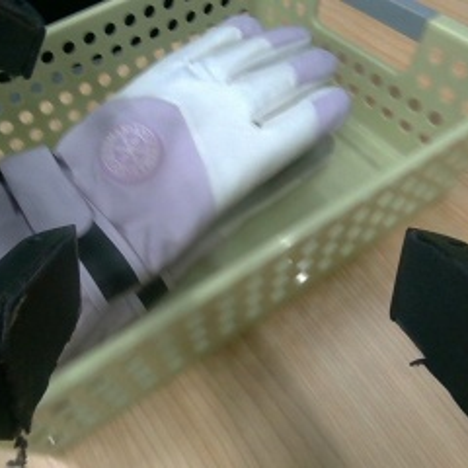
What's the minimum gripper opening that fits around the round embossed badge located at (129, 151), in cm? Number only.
3
